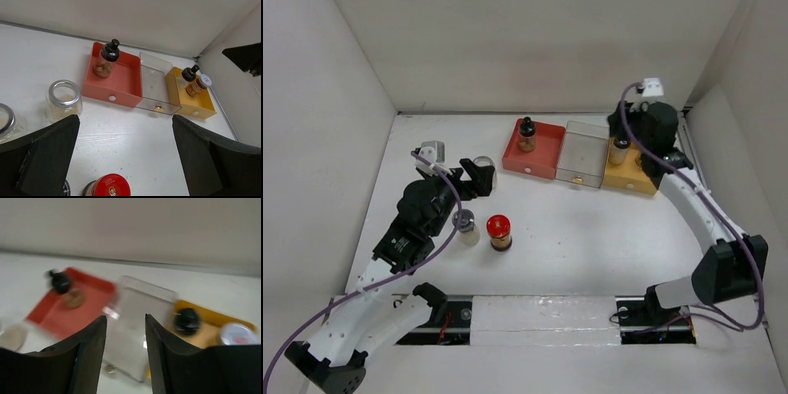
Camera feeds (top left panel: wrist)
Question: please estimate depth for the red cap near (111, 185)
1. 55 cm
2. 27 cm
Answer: 2

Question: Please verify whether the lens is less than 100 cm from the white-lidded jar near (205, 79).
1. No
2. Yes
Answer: 2

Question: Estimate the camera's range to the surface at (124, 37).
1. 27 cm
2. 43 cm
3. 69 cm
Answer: 3

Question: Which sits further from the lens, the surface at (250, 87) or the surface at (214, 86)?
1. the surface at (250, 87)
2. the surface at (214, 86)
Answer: 2

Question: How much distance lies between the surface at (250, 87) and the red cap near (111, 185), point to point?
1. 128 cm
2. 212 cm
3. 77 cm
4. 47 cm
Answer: 3

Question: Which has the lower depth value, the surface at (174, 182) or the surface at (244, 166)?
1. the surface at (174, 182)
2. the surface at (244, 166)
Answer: 2

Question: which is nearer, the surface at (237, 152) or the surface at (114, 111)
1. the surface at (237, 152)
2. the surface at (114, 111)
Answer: 1

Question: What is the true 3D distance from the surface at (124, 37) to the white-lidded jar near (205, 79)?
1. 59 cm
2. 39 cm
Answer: 2

